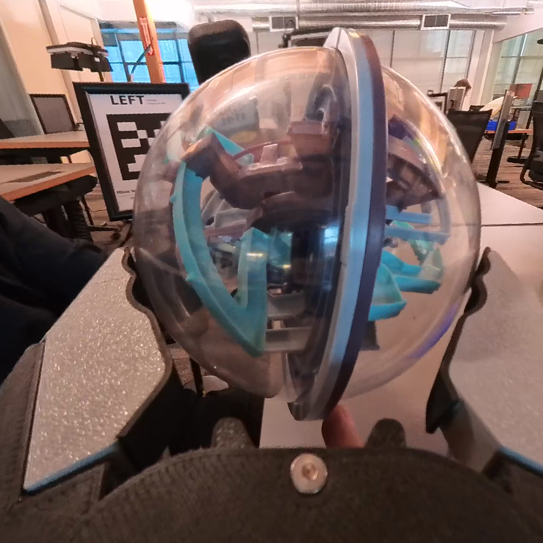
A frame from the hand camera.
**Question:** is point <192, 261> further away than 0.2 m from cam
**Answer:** no

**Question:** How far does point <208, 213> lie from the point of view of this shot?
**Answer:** approximately 0.101 m

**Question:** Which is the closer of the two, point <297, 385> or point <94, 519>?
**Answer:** point <94, 519>

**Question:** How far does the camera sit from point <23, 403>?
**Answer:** approximately 0.071 m

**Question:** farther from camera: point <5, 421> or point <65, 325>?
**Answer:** point <65, 325>

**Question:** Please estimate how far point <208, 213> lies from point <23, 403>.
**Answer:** approximately 0.063 m

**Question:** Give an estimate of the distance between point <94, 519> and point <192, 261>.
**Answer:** approximately 0.064 m

